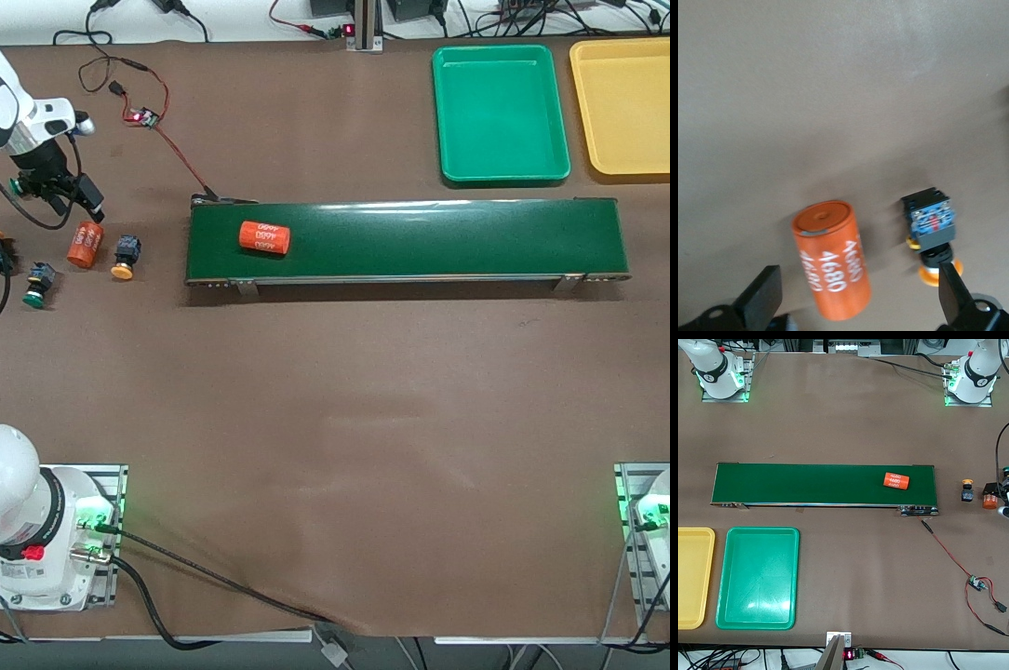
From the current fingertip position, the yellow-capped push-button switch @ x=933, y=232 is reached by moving 5 centimetres right, 1 centimetre up and 5 centimetres forward.
